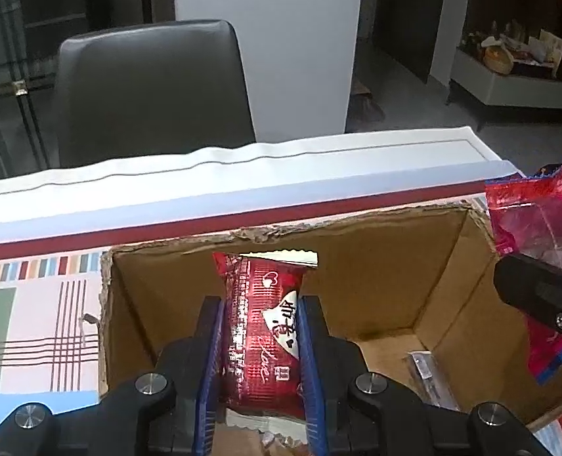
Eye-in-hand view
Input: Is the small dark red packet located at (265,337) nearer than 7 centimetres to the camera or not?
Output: No.
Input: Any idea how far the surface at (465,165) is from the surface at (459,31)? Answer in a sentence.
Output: The distance from the surface at (465,165) to the surface at (459,31) is 207.7 centimetres.
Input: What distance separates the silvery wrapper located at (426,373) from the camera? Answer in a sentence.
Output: From the viewpoint of this photo, the silvery wrapper located at (426,373) is 29.3 centimetres away.
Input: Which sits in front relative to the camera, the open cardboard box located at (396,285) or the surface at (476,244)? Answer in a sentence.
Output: Comparing the open cardboard box located at (396,285) with the surface at (476,244), the nearer to the camera is the surface at (476,244).
